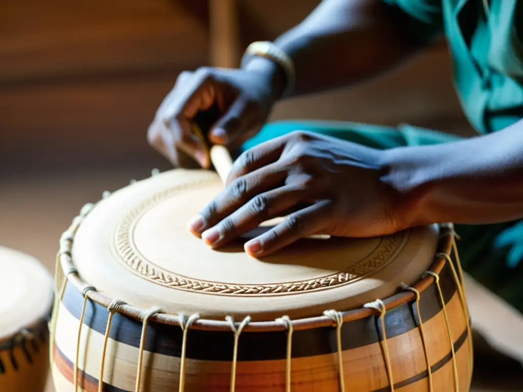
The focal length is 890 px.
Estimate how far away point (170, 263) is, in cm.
70.5
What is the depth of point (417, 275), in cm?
70.6
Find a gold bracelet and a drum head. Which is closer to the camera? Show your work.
Gold bracelet: pixel (275, 57), depth: about 97.6 cm
Drum head: pixel (229, 276), depth: about 68.6 cm
Compare the depths: 68.6 < 97.6
Closer to the camera: drum head
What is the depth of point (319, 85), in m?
1.02
